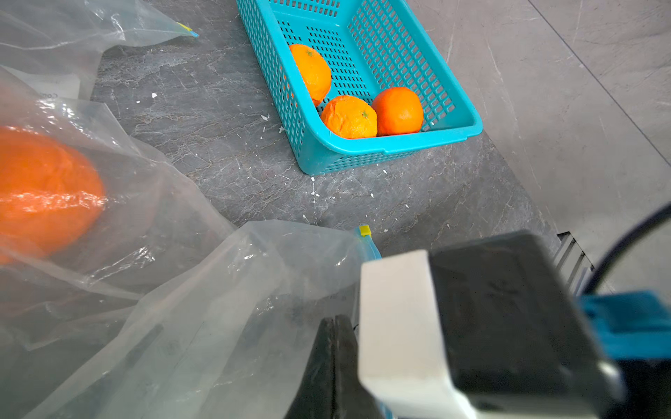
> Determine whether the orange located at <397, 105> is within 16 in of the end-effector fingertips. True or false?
True.
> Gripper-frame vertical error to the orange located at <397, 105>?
2.1 in up.
